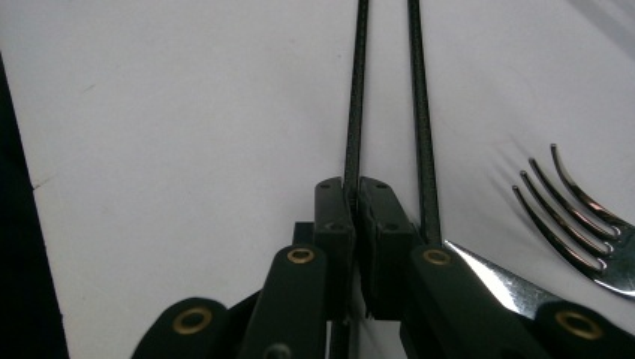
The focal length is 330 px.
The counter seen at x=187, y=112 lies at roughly 132 millimeters from the camera.
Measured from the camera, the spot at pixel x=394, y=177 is 116 millimeters away.
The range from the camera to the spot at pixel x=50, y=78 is 144 millimeters.
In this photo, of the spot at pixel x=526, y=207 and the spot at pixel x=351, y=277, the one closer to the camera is the spot at pixel x=351, y=277.
